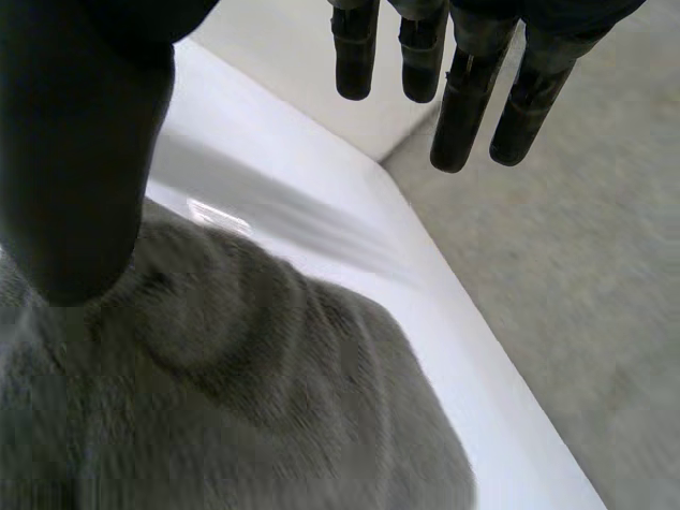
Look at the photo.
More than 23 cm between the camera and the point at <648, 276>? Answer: yes
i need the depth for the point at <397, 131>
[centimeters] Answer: 88.0 cm
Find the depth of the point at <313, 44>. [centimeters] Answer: 66.8 cm
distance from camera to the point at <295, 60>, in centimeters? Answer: 67.8 cm
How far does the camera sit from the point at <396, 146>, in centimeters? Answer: 91.2 cm
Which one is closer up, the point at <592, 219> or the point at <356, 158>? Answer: the point at <592, 219>
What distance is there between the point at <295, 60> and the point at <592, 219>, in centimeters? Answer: 52.3 cm
